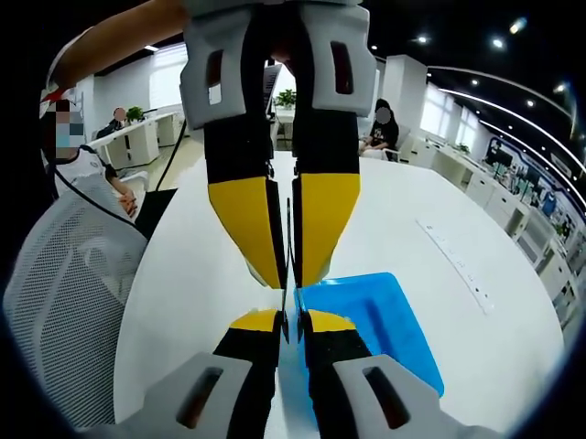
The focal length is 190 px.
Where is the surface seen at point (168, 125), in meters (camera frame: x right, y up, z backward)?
(-2.528, 1.972, -2.919)

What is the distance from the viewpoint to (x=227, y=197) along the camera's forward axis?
6.3cm

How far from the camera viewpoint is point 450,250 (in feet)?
1.084

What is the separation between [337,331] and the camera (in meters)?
0.078

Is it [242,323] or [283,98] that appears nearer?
[242,323]

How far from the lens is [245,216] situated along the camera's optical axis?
6.5 cm

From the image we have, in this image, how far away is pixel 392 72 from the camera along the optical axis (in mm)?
2754

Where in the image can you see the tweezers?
(289, 258)

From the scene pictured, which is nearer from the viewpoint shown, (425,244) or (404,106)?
(425,244)

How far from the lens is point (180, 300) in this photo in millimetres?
201

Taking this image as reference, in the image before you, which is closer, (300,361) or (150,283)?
(300,361)

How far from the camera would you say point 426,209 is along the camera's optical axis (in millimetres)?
465

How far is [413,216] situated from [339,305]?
1.127 feet

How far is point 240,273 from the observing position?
0.828 ft

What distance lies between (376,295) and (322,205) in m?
0.205

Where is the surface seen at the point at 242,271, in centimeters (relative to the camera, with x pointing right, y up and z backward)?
(-7.3, -6.6, -25.6)

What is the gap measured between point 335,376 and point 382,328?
188 millimetres

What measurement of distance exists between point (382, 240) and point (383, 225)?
5.4cm
